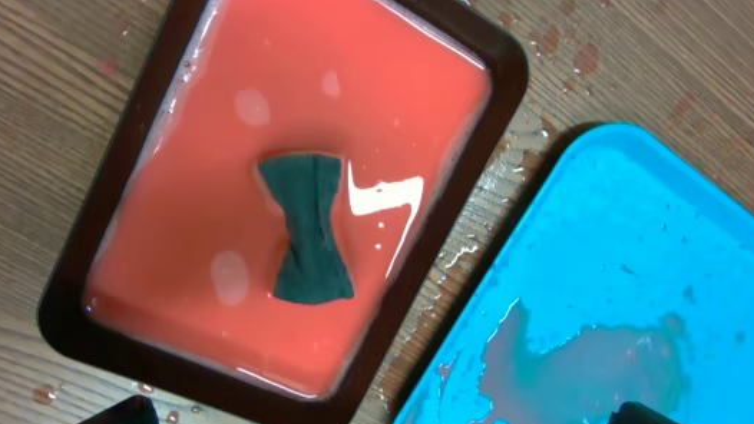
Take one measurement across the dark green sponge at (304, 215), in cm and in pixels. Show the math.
Actual size: about 8.8 cm
Opposite edges: (298, 155), (313, 303)
Size in pixels = sqrt((313 - 298)^2 + (303 - 155)^2) = 149 px
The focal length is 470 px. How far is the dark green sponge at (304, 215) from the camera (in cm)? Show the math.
Distance from the camera = focal length * actual size / size in pixels = 470 * 8.8 / 149 = 27.8 cm
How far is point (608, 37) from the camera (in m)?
0.31
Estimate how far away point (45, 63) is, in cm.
25.6
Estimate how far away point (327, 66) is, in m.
0.28
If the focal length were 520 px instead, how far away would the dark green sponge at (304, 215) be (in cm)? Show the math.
Distance from the camera = focal length * actual size / size in pixels = 520 * 8.8 / 149 = 30.7 cm
